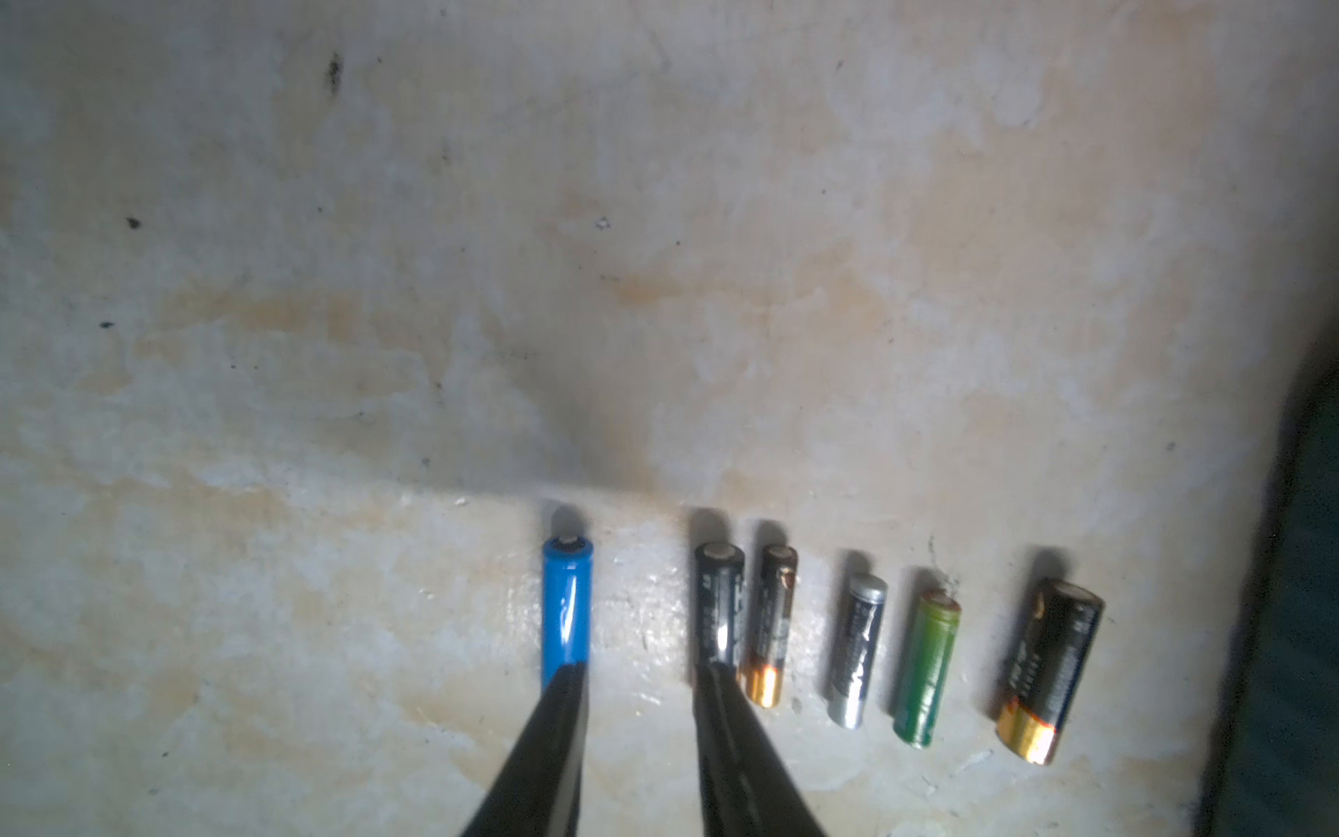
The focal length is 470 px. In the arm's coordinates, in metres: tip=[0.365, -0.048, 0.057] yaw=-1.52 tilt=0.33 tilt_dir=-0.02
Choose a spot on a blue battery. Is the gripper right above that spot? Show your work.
Blue battery: pixel (569, 550)
Spot straight below the gripper: (651, 583)
Offset right in the picture ≈ -0.022 m
Offset up in the picture ≈ 0.013 m
Picture right, in the arm's axes = (cos(yaw), sin(yaw)) = (cos(-1.52), sin(-1.52)) = (0.051, -0.999)
Picture up, in the arm's axes = (-sin(yaw), cos(yaw)) = (0.999, 0.051)
Move = offset right * picture right + offset up * picture up = -0.022 * (0.051, -0.999) + 0.013 * (0.999, 0.051) = (0.012, 0.023) m
Target = tip + move = (0.365, -0.048) + (0.012, 0.023) = (0.377, -0.025) m
Length of the move = sqrt(0.012^2 + 0.023^2) = 0.026 m
Lined up (within 0.02 m)? 0.026 >= 0.02, so no
